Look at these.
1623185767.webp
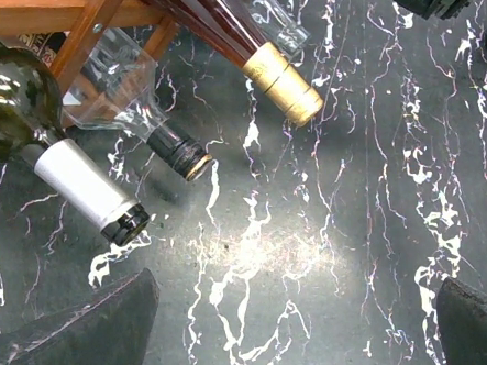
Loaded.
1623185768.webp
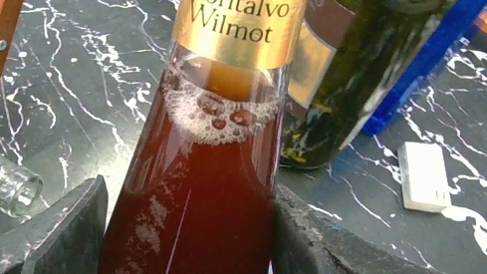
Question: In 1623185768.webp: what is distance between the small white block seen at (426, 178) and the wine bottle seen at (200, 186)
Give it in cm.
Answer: 30.7 cm

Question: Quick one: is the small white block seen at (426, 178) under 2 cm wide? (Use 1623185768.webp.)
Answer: no

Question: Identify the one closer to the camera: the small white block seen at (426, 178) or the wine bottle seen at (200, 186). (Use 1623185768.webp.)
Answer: the wine bottle

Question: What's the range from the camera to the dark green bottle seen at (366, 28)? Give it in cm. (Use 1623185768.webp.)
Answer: 21.9 cm

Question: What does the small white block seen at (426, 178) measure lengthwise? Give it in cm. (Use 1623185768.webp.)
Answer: 5.8 cm

